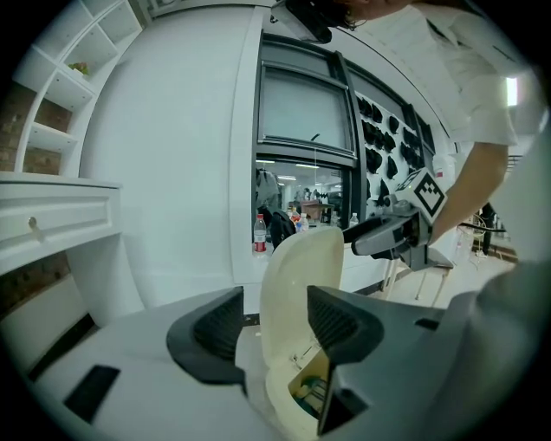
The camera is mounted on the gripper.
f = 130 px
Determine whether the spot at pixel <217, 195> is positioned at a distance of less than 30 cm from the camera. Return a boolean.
False
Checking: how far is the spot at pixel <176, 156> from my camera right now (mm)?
462 mm.
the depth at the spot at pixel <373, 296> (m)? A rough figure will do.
It's 0.81 m away.
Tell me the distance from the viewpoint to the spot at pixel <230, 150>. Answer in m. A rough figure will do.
0.50 m or so.
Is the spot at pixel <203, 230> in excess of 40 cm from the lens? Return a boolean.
True
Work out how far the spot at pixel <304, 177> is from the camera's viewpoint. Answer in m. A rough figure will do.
It's 1.06 m away.
